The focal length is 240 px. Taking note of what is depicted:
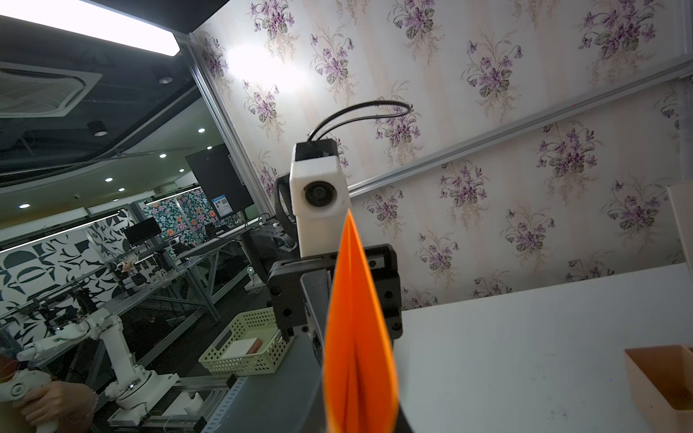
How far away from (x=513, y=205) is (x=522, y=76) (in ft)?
0.933

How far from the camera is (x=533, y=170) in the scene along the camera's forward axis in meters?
0.598

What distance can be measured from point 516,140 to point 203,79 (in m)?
0.867

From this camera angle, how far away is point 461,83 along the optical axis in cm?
57.8

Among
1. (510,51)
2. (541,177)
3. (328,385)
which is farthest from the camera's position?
(541,177)

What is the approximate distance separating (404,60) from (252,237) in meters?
0.524

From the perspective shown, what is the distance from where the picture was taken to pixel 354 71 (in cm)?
62.6

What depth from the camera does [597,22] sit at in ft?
1.595

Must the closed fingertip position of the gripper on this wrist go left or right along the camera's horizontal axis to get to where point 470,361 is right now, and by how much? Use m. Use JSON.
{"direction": "right", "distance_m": 0.263}

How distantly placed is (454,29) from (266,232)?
0.583 metres

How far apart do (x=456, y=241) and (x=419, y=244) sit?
0.102 meters

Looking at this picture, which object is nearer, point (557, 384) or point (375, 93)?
point (557, 384)

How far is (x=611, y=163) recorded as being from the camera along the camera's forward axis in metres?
0.553

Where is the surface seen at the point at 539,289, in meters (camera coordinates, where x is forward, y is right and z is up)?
(0.624, 0.489, -0.177)

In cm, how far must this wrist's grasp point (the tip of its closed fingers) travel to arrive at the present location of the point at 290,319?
9.7

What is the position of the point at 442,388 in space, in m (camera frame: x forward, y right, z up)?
(0.500, 0.193, -0.333)

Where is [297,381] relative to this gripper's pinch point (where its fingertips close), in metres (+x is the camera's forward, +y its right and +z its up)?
(0.568, -0.142, -0.374)

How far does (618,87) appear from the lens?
49.3 centimetres

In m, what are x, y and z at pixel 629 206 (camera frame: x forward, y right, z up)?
(0.569, 0.659, 0.019)

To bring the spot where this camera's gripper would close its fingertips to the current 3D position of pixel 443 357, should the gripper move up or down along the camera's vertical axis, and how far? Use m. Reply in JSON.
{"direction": "down", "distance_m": 0.255}

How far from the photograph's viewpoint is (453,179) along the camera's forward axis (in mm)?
652

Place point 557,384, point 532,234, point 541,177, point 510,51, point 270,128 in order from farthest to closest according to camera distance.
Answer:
point 270,128 → point 532,234 → point 541,177 → point 510,51 → point 557,384

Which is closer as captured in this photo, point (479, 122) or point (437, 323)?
point (479, 122)

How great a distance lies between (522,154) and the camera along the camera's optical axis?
593mm

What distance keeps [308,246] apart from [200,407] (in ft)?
2.817

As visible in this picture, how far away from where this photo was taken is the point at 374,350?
0.072 metres
